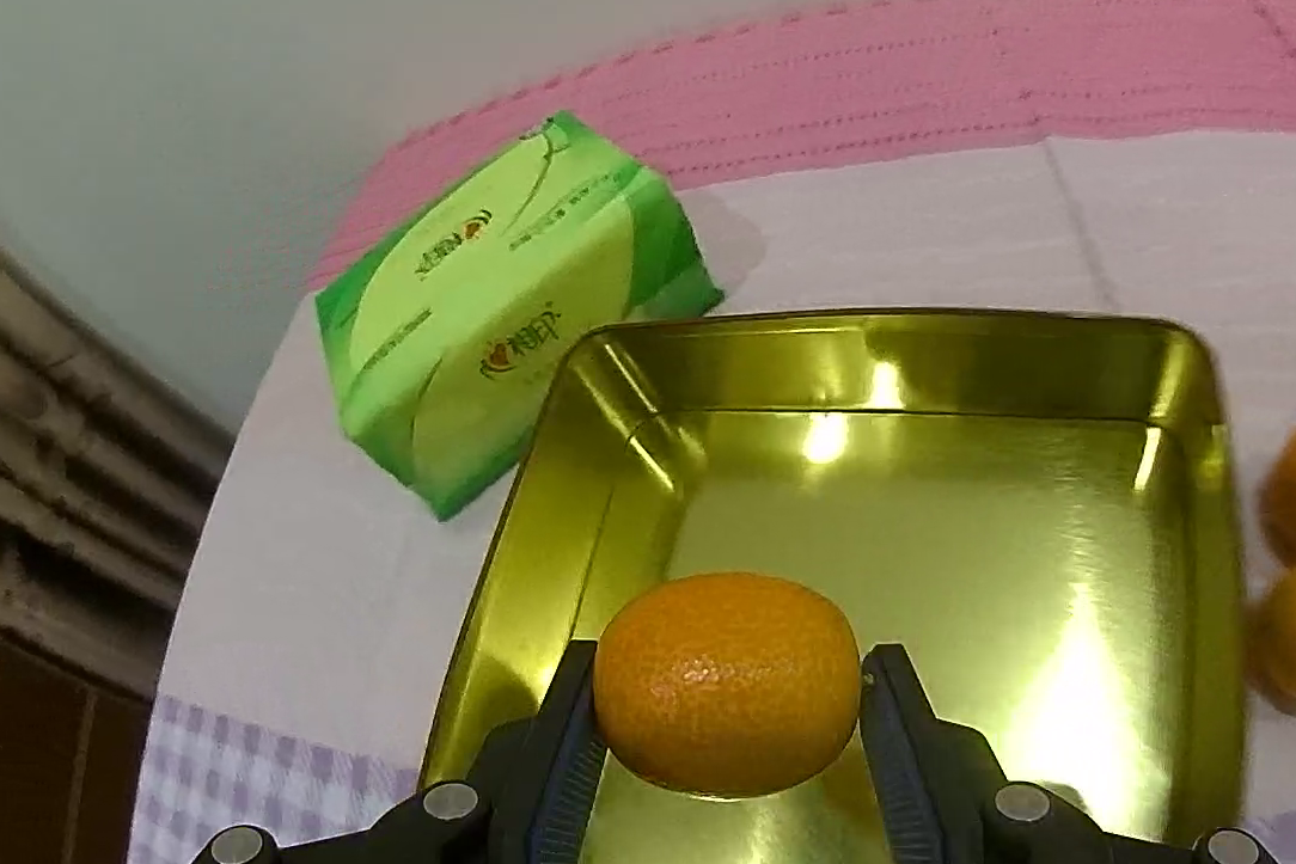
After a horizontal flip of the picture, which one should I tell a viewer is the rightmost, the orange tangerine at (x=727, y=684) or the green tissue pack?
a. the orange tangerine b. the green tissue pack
b. the green tissue pack
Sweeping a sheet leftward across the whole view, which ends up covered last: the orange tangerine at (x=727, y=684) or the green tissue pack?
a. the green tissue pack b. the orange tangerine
a. the green tissue pack
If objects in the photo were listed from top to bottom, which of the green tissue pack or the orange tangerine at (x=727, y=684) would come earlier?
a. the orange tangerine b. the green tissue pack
b. the green tissue pack
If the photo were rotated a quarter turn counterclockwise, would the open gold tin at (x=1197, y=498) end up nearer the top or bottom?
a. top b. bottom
a. top
